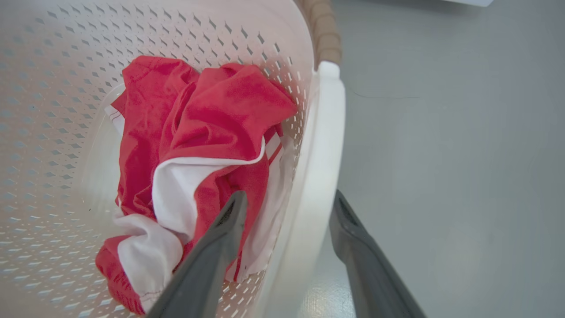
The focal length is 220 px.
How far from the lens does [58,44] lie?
18.5 cm

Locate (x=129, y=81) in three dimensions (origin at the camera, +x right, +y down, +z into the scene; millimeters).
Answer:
(-140, -87, 198)

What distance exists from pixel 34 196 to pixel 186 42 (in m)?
0.21

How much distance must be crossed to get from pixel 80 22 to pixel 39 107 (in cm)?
9.1

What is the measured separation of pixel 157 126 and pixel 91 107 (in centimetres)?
11.2

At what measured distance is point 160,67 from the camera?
19.7 cm

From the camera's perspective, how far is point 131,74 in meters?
0.20

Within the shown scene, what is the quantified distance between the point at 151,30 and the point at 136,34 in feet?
0.06

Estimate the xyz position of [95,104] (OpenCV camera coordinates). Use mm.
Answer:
(-202, -77, 231)

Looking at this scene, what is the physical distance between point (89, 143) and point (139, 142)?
0.10 metres

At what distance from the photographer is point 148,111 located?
0.628ft

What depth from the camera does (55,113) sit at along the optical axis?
210mm

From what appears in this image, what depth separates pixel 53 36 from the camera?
0.585 ft

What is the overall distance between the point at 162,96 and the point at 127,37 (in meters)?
0.06

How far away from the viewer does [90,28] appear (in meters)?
0.19

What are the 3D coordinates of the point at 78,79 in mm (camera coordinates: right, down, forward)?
(-206, -97, 214)

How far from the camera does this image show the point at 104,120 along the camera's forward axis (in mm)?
238

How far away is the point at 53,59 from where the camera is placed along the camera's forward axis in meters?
0.19
